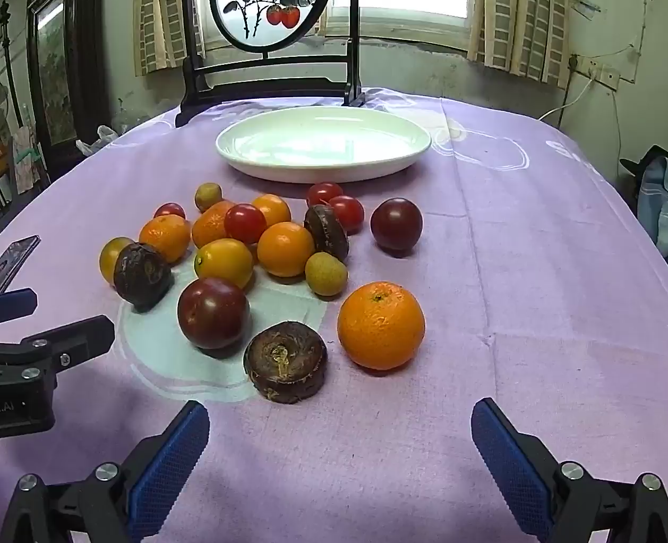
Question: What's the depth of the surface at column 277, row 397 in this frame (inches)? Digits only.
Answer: 5.9

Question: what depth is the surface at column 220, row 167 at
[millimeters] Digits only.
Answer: 371

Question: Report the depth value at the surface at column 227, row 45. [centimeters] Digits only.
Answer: 104.5

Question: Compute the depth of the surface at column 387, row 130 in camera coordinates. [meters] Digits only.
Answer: 0.425

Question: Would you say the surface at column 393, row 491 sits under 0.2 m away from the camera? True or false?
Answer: true

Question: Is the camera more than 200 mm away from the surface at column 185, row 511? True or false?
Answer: false

